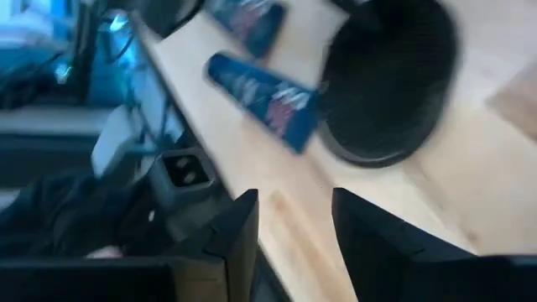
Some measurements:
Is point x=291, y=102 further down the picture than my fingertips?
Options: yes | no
no
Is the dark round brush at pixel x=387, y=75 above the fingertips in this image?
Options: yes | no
yes
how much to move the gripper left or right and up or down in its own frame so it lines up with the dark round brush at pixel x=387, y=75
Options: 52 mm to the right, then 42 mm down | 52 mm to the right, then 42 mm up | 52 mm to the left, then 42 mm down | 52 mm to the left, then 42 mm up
52 mm to the right, then 42 mm up
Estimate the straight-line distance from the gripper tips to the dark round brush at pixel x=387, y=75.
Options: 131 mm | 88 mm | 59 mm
88 mm
